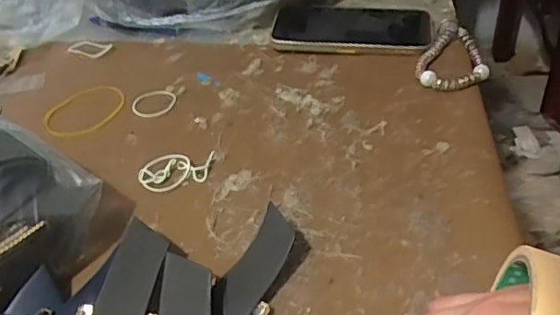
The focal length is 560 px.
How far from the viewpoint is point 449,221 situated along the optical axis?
1.217 feet

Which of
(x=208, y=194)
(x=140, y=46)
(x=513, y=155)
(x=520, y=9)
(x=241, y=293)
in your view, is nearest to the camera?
(x=241, y=293)

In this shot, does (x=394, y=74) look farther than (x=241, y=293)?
Yes

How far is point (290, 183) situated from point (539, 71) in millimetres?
1632

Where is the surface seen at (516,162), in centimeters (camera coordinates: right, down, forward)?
(52.2, 1.1, 123.7)

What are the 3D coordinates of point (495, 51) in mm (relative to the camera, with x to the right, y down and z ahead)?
(687, -340, 1791)

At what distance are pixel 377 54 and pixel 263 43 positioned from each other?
4.67 inches

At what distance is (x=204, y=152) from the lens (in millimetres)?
443

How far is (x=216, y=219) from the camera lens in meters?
0.387

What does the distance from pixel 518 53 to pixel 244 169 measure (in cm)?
160.4

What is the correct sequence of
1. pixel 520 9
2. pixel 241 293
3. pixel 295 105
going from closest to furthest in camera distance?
pixel 241 293
pixel 295 105
pixel 520 9

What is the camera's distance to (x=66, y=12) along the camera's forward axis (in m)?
0.622

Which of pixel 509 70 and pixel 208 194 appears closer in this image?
pixel 208 194

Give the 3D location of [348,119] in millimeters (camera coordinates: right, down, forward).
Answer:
(57, -32, 466)

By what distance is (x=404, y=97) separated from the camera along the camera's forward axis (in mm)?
482

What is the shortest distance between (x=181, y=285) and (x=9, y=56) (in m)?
0.382

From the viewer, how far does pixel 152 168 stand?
0.435 m

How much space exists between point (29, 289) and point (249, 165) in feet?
0.578

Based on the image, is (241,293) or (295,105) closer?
(241,293)

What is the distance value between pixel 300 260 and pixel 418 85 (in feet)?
0.713

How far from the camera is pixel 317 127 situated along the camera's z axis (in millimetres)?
458

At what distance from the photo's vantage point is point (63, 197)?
0.363m

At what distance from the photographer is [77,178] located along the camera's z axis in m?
0.377
